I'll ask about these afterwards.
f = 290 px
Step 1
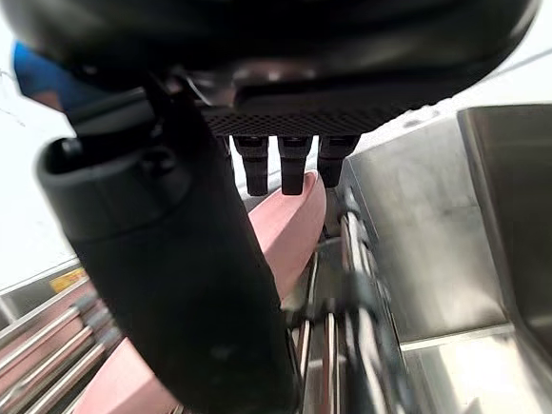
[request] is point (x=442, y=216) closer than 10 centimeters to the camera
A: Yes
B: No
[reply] B
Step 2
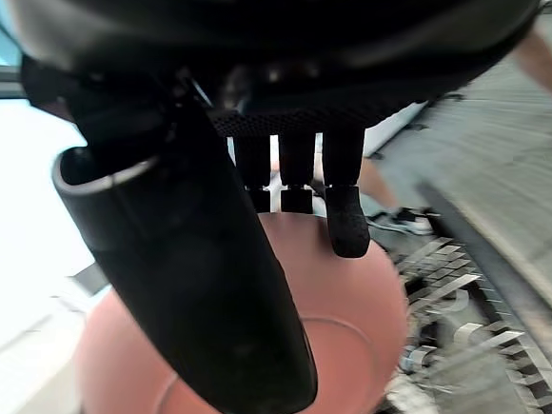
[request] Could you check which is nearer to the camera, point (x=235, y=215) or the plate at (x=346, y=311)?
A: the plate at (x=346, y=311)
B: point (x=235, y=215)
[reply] B
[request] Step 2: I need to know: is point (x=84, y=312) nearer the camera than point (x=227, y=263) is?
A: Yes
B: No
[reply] B
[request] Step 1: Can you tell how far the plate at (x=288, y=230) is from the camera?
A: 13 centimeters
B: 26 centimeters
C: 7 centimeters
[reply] A
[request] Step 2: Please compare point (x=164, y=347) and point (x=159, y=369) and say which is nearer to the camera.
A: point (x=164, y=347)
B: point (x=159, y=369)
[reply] A
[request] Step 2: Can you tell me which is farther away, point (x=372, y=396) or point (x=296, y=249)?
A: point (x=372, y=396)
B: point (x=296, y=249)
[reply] A
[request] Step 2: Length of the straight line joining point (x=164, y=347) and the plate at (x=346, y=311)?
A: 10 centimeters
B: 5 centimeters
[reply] A
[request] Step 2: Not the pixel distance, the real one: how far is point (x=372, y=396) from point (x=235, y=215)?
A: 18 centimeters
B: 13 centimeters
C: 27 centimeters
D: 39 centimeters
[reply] A
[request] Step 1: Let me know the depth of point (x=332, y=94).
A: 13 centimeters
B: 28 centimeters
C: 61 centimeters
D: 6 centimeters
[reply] D
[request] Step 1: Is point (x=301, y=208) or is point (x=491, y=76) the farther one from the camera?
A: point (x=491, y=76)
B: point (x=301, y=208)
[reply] A
